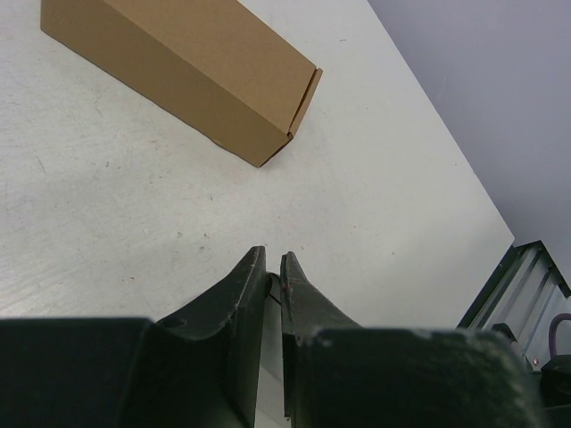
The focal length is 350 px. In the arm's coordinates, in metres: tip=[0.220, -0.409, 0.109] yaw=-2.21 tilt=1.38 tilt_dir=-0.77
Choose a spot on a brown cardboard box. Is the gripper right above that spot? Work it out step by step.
Brown cardboard box: pixel (202, 58)
Where the gripper would land: (194, 300)
Gap right in the picture ≈ -0.032 m (measured parallel to the ground, though from here the point appears right of the landing spot)
Gap up in the picture ≈ 0.145 m
Picture right, in the arm's axes = (cos(yaw), sin(yaw)) = (cos(-2.21), sin(-2.21)) = (-0.597, -0.803)
Picture up, in the arm's axes = (-sin(yaw), cos(yaw)) = (0.803, -0.597)
Move = gap right × picture right + gap up × picture up = -0.032 × (-0.597, -0.803) + 0.145 × (0.803, -0.597) = (0.136, -0.061) m
Goal = tip + move = (0.220, -0.409) + (0.136, -0.061) = (0.356, -0.470) m
Distance to move = √(0.136² + (-0.061)²) = 0.149 m
Lined up (within 0.02 m)? 0.149 ≥ 0.02, so no
